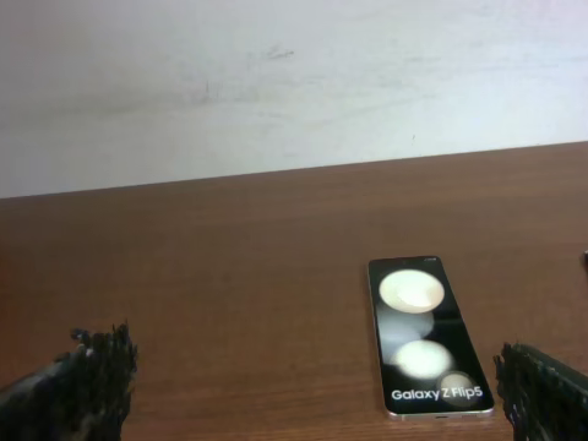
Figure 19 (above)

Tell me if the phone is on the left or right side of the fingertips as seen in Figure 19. Right
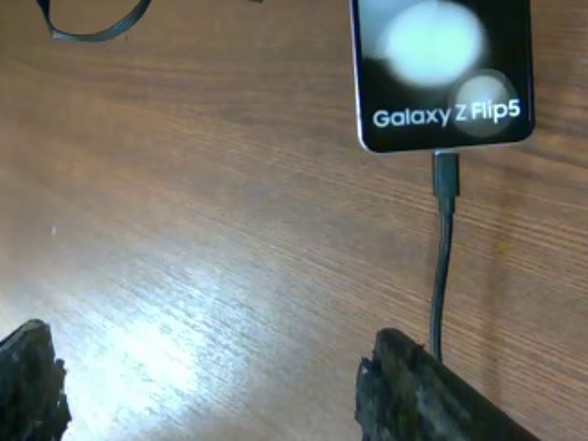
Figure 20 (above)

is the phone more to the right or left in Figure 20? Right
